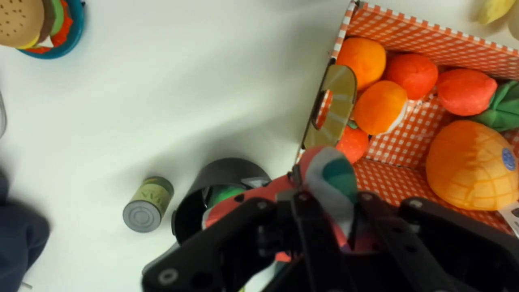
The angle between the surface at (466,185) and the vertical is 39 degrees.
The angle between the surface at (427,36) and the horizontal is 77 degrees.
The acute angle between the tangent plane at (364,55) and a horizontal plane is 17 degrees.
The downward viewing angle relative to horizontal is 69 degrees.
